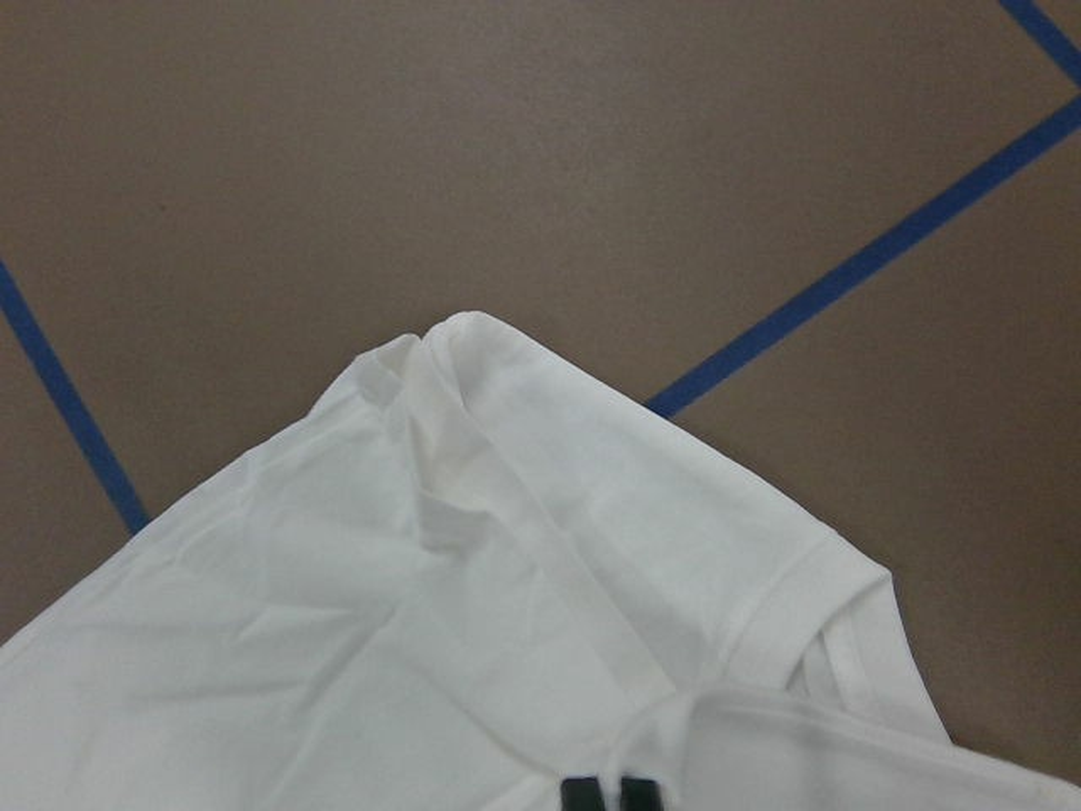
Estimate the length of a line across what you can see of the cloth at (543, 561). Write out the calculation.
True size: about 28.1 cm
Opposite edges: (107, 561), (870, 561)
Apparent size = 870 - 107 = 763 px
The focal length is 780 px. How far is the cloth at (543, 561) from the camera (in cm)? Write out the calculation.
Depth = focal length * true size / apparent size = 780 * 28.1 / 763 = 28.7 cm
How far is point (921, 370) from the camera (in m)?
0.28
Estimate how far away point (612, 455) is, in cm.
28.4
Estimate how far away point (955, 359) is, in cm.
28.2
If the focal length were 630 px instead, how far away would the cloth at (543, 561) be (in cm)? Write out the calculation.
Depth = focal length * true size / apparent size = 630 * 28.1 / 763 = 23.2 cm
